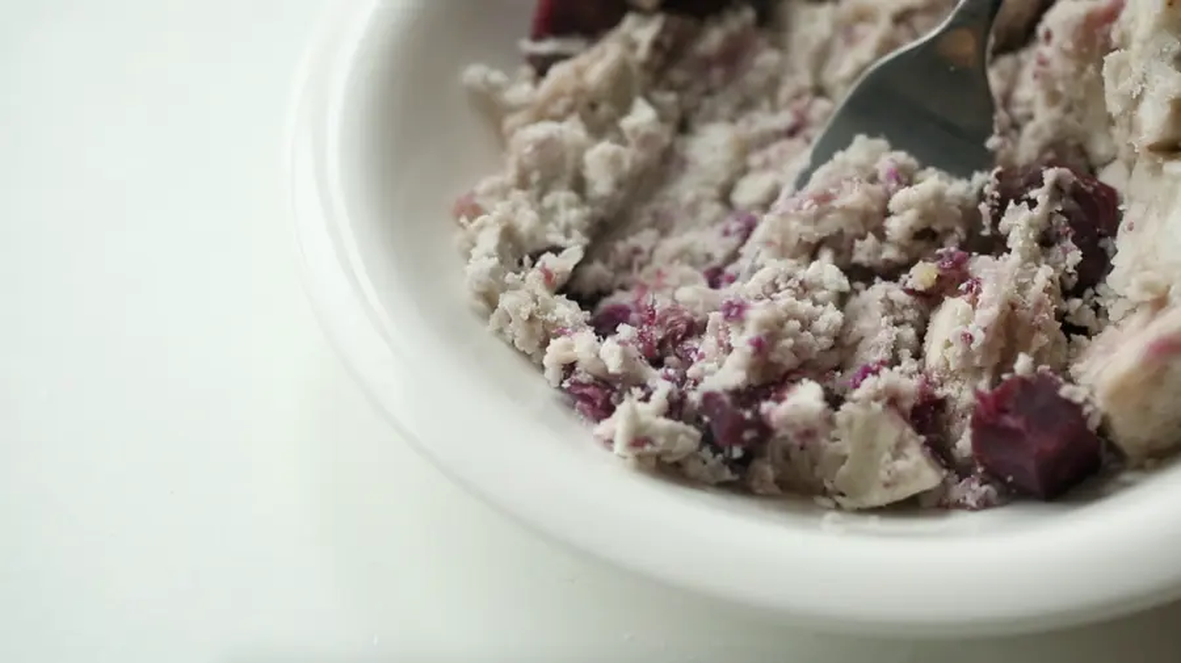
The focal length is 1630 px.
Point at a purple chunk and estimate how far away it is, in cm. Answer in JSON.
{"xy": [1075, 208], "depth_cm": 22.4}
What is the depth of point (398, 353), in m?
0.21
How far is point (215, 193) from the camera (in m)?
0.29
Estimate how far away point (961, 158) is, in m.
0.24
